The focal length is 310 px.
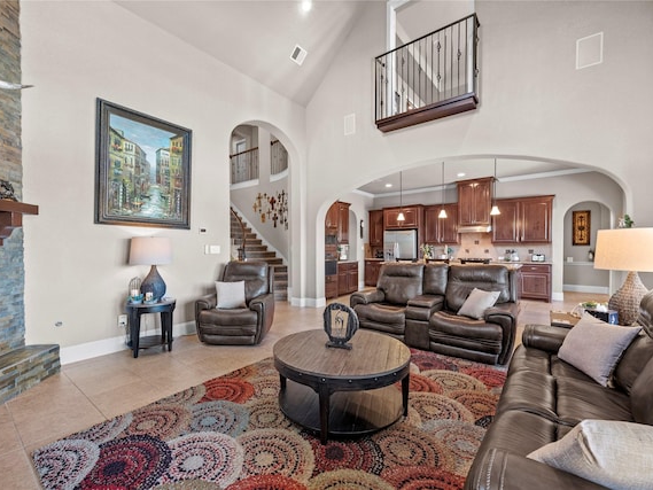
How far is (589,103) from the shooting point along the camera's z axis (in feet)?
12.3

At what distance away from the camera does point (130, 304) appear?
330 centimetres

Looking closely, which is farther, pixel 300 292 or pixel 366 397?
pixel 300 292

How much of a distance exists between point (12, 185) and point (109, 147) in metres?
0.98

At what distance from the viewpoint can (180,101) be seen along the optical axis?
4.14 meters

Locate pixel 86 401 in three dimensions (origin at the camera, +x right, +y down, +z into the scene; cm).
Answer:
(-188, 122, 235)

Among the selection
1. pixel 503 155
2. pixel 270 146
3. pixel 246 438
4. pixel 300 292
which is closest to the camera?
pixel 246 438

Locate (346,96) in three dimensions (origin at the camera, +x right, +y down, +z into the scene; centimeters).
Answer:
(35, -271, 566)

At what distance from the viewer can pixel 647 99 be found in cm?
344

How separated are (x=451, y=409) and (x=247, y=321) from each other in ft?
7.51

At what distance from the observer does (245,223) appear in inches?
341

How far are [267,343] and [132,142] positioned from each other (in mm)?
2941

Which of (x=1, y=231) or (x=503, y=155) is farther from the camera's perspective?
(x=503, y=155)

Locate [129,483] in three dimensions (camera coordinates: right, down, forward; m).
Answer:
(-1.00, 1.21, 1.53)

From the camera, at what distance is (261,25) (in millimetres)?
4442

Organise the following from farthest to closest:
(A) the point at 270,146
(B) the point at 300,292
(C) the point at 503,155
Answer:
(A) the point at 270,146 → (B) the point at 300,292 → (C) the point at 503,155

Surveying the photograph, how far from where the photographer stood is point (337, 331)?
2352 mm

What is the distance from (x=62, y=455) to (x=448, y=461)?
7.21 ft

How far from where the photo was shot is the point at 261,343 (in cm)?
378

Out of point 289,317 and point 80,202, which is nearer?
point 80,202

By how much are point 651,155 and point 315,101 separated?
16.1ft

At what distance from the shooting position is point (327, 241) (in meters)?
7.11

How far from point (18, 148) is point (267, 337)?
3.24 m
